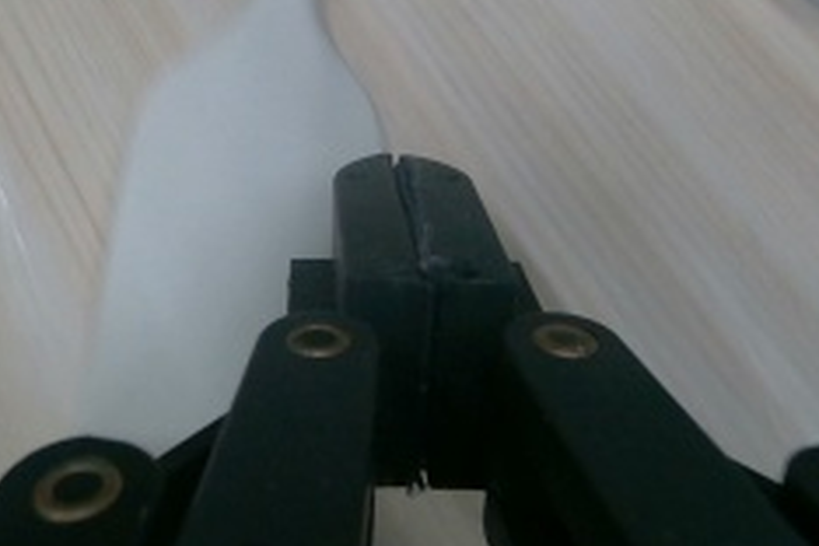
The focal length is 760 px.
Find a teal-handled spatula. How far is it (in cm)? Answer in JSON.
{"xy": [260, 113], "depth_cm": 12.4}
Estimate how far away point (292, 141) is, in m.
0.122
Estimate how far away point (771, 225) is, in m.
0.114
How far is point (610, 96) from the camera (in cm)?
12.2
